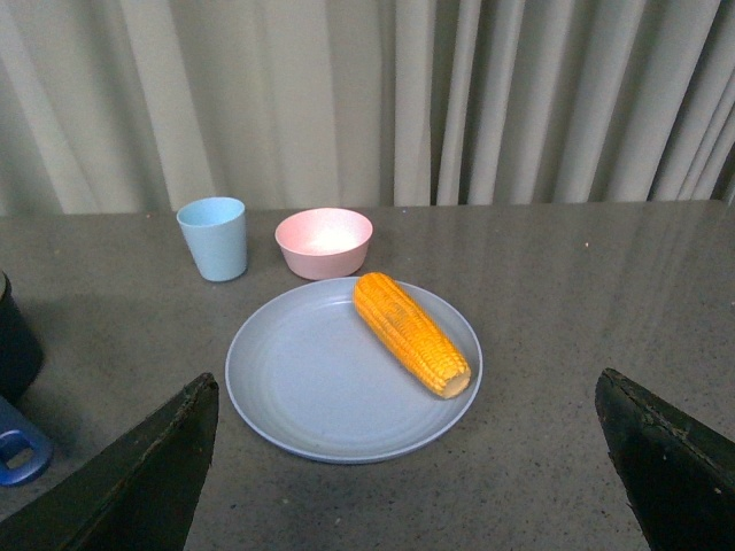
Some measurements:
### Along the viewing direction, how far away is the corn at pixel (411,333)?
Approximately 405 mm.

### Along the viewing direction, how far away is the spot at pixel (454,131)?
Approximately 661 mm.

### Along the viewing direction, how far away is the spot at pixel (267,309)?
Approximately 469 mm.

